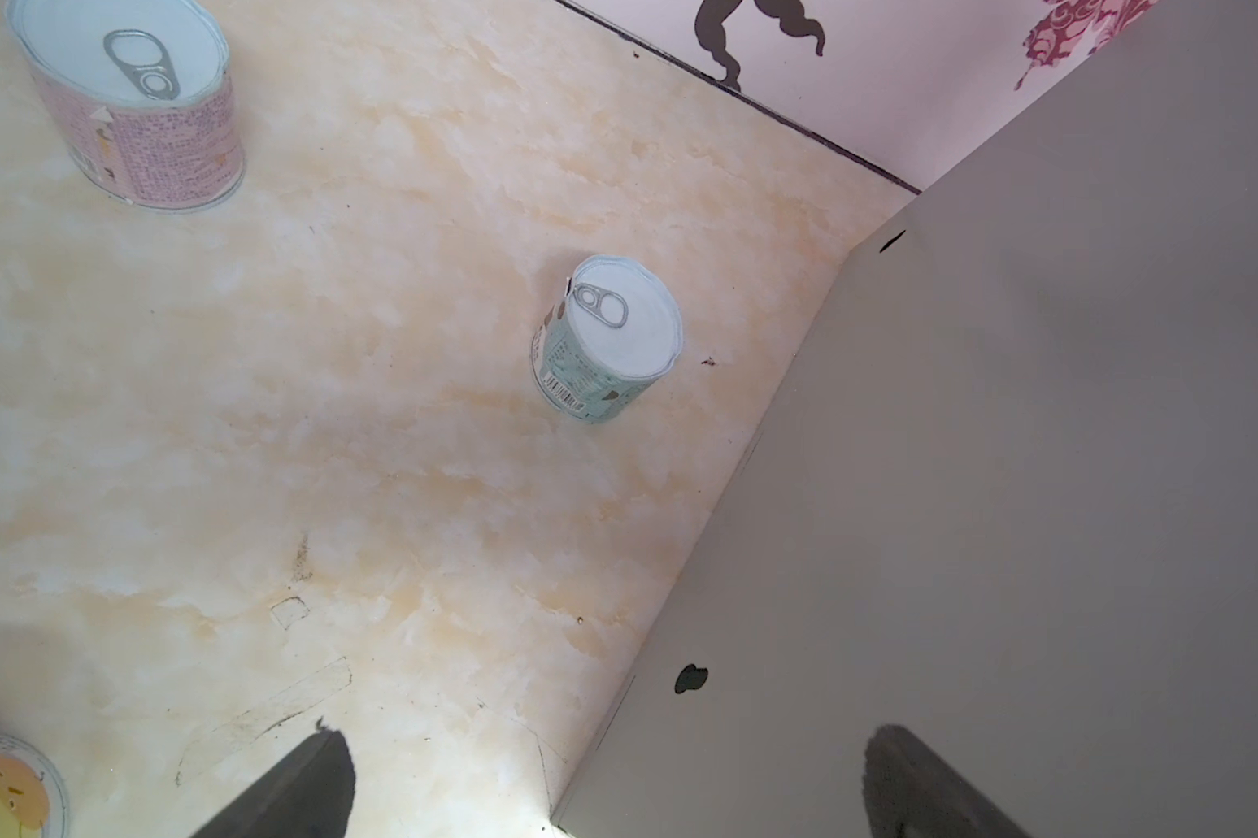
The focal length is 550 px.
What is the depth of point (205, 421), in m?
0.257
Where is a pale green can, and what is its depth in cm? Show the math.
Location: (608, 340)
Edge pixels: (553, 308), (663, 376)
Apparent span = √((663 − 553)² + (376 − 308)²) = 129 px
Real span ≈ 7.0 cm
Distance from the camera = focal length × real span / apparent span = 550 × 7.0 / 129 = 29.8 cm
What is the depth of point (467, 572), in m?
0.287
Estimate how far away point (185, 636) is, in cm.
23.0
